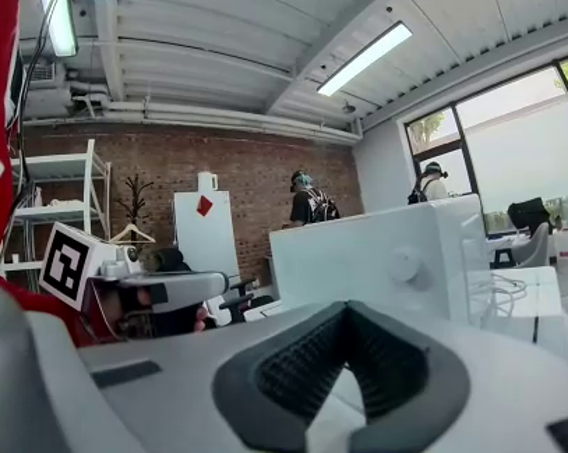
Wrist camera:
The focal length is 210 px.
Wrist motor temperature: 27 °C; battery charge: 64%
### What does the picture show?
A dark gripper in the foreground faces a white boxy object in a bright room with a brick wall, shelves, large windows and two people in the background.

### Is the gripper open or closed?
Closed or nearly closed at the tips

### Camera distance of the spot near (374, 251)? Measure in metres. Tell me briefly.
Estimated at 0.27 meters.

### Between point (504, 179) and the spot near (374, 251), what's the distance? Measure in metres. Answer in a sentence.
It comes to 3.04 meters.

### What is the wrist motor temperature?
27 °C

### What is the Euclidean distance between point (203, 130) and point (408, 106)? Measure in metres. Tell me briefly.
Approximately 2.95 meters.

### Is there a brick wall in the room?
Yes, there is a brick wall at the back of the room.

